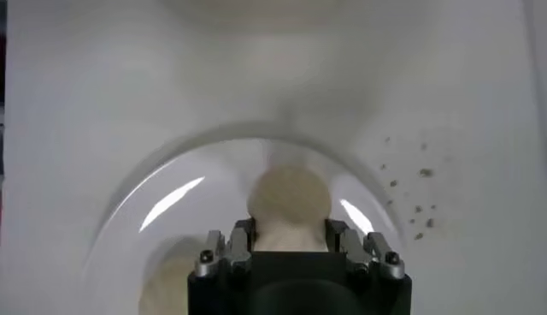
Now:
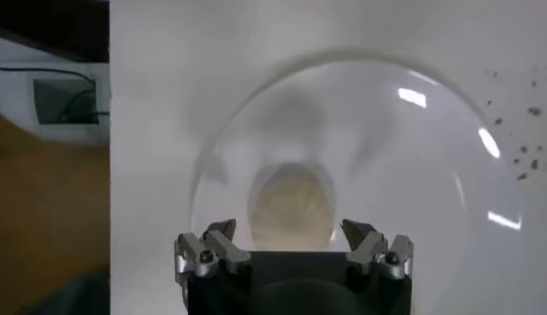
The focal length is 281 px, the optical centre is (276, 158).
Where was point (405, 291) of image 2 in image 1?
on the gripper
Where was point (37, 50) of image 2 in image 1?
out of view
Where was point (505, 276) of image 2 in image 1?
out of view
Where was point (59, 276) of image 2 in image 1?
out of view
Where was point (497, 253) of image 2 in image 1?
hidden
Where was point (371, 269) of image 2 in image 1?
on the gripper
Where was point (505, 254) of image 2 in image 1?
hidden
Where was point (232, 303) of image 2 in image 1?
on the gripper
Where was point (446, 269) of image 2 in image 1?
out of view
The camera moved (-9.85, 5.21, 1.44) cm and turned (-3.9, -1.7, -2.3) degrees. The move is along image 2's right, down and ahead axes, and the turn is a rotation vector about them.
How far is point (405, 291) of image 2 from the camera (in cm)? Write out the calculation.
Match in image 1: it moves with the camera, so can't triangulate
Estimated depth ≈ 13.8 cm
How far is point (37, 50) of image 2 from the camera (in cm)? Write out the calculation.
Match in image 1: out of view, so can't triangulate
Estimated depth ≈ 72.8 cm
